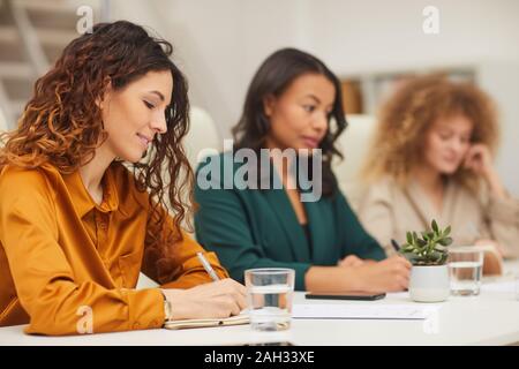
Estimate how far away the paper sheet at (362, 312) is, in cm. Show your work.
Edge pixels: (292, 311), (432, 312)
Physical size ≈ 24.0 cm
Apparent size = √((432 - 292)² + (312 - 311)²) = 140 px
Focal length ≈ 1180 px
Depth = focal length × physical size / apparent size = 1180 × 24.0 / 140 = 202.3 cm
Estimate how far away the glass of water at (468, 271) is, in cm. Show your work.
Edge pixels: (465, 246), (465, 296)
Physical size ≈ 9.5 cm
Apparent size = 296 - 246 = 50 px
Depth = focal length × physical size / apparent size = 1180 × 9.5 / 50 = 224.2 cm
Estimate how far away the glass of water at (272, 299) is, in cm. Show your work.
Edge pixels: (269, 267), (269, 331)
Physical size ≈ 10.1 cm
Apparent size = 331 - 267 = 64 px
Depth = focal length × physical size / apparent size = 1180 × 10.1 / 64 = 186.2 cm
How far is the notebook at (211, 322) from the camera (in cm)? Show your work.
Edge pixels: (163, 326), (249, 319)
Physical size ≈ 14.0 cm
Apparent size = √((249 - 163)² + (326 - 319)²) = 86 px
Depth = focal length × physical size / apparent size = 1180 × 14.0 / 86 = 192.1 cm
